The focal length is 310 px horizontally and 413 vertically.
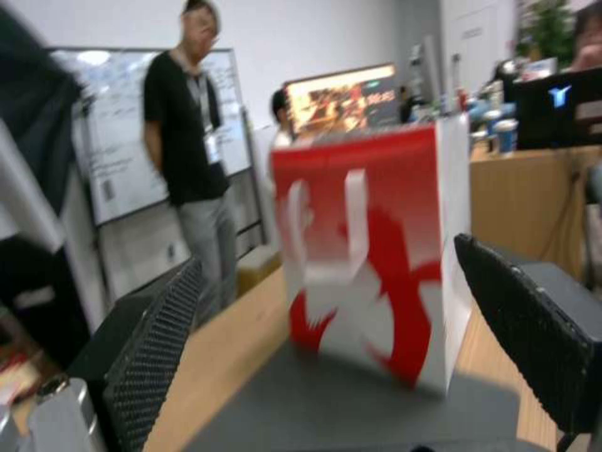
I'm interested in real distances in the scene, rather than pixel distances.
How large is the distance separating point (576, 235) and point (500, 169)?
37.5 centimetres

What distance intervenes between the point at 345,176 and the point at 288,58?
339.9 centimetres

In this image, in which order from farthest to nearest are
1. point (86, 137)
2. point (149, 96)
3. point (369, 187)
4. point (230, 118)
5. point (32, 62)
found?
1. point (230, 118)
2. point (86, 137)
3. point (149, 96)
4. point (32, 62)
5. point (369, 187)

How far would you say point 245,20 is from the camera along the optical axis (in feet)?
10.024

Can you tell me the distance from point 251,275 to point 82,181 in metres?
1.220

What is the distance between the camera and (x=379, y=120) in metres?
1.602

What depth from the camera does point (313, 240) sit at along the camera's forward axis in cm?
48.9

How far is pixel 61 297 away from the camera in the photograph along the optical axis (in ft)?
6.635

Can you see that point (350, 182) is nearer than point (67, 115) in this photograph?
Yes

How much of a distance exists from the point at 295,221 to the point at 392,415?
0.262 metres

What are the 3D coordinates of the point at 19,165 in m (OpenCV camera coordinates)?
(-0.791, -0.134, 0.856)

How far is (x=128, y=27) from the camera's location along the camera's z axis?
2.282 meters

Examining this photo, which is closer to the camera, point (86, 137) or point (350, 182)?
point (350, 182)

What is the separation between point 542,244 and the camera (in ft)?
4.636

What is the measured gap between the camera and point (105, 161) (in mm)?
2104

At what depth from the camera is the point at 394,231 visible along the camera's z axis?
0.406 m

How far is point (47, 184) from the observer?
3.111 feet

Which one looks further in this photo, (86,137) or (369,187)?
(86,137)

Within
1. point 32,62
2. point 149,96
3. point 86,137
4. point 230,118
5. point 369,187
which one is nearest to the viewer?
point 369,187

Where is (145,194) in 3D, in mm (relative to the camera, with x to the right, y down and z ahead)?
(-1166, -195, 2295)

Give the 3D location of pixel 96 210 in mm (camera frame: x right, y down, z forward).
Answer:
(-1394, -94, 2086)

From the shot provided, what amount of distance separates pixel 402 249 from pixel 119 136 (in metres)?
2.310

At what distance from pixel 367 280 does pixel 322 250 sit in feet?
0.257
